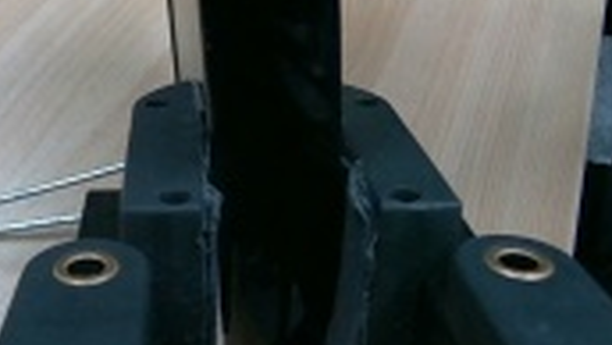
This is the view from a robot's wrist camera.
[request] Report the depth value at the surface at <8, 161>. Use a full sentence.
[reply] The distance between the lens and the surface at <8, 161> is 0.235 metres.
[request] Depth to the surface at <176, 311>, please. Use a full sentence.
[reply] The surface at <176, 311> lies at roughly 0.085 metres from the camera.
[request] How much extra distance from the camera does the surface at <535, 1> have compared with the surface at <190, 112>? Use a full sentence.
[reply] Along the optical axis, the surface at <535, 1> lies beyond the surface at <190, 112> by 0.256 metres.
